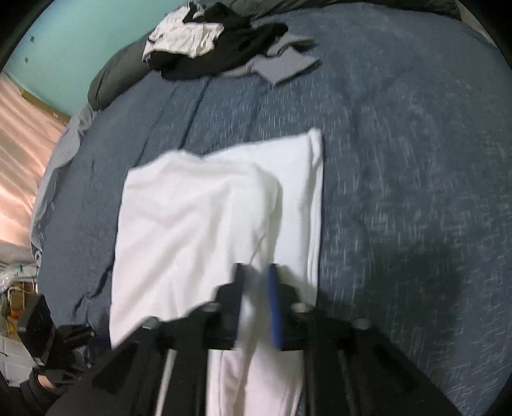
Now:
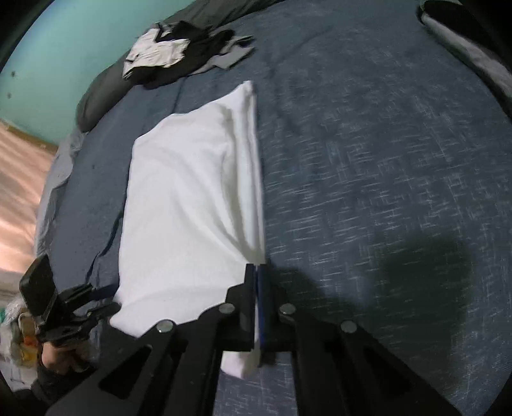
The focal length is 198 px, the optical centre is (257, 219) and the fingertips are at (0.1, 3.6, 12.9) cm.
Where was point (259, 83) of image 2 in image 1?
[329, 137]
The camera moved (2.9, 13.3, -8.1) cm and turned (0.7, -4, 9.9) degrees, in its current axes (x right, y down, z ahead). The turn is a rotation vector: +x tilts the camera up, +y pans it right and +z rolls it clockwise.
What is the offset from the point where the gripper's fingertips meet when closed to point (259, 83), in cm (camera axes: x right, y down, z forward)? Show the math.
Same point in image 1: (329, 137)
Lens distortion: too large to triangulate
Depth by eye ≈ 23.3 cm
Right of the camera ≈ 0.2 cm
Down from the camera ≈ -19.2 cm
From the fingertips = (right, down, depth) − fingertips = (0.2, -19.2, 23.3) − (0.1, 3.6, 12.9) = (0.1, -22.8, 10.4) cm
Would the fingertips close on that exact spot? no
